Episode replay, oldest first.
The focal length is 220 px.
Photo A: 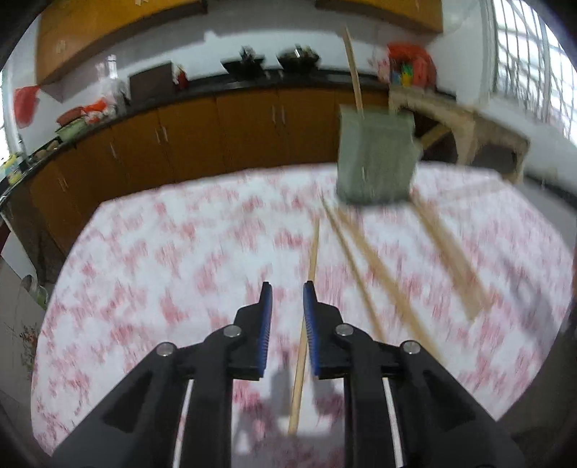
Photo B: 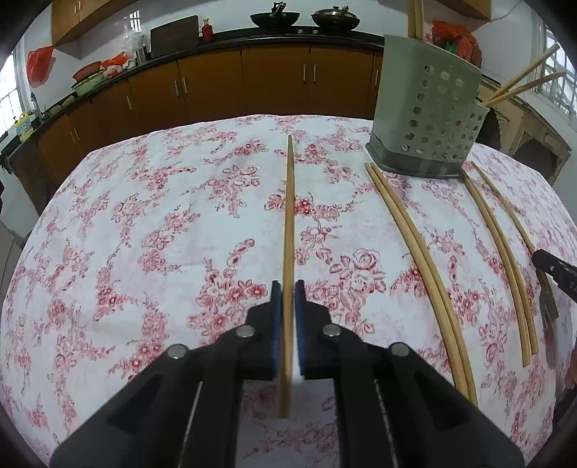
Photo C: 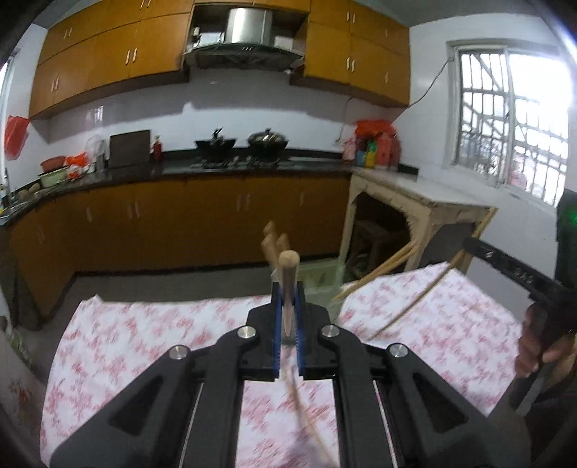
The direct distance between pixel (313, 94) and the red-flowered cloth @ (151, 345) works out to 216.8cm.
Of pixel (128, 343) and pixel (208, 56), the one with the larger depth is pixel (208, 56).
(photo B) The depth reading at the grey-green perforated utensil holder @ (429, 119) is 16.0cm.
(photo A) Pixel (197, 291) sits 22.9cm from the camera.
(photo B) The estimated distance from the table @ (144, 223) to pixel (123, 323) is 9.2cm.
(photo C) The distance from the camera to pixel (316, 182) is 155.2cm.
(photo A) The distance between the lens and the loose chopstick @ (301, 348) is 18.2cm.
